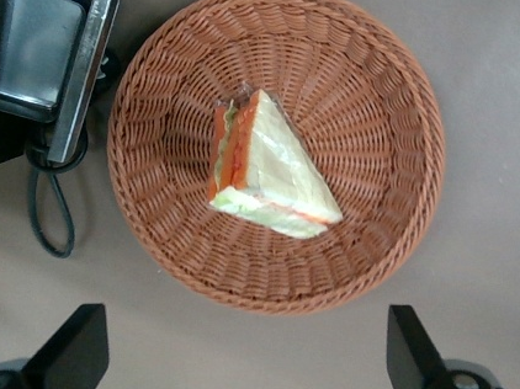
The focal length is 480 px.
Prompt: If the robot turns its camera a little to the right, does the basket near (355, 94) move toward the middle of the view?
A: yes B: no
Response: A: yes

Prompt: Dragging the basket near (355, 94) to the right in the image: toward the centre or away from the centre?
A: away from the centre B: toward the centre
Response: A: away from the centre

